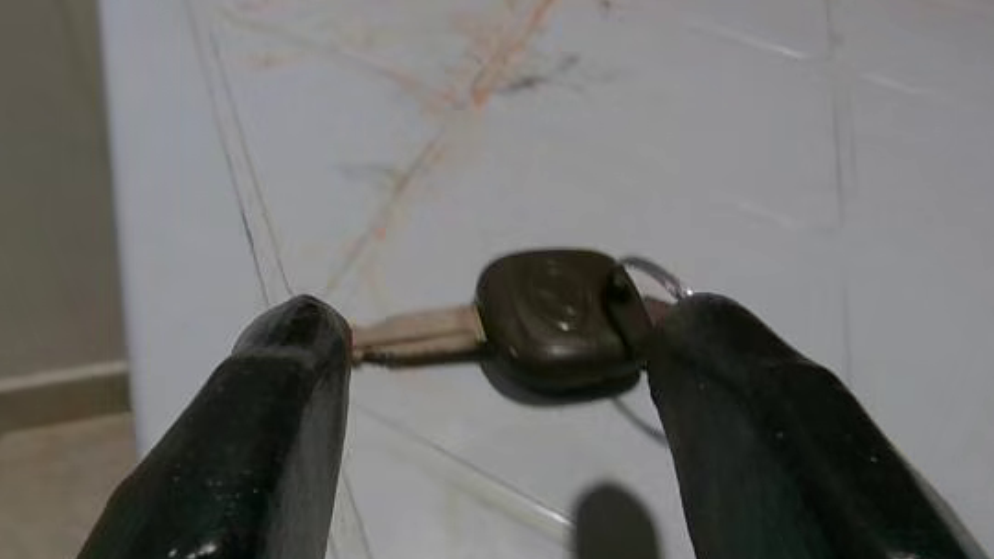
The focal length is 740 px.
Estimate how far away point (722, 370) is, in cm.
8.0
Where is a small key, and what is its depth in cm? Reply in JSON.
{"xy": [557, 324], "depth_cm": 14.3}
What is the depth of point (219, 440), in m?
0.066
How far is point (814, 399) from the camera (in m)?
0.070
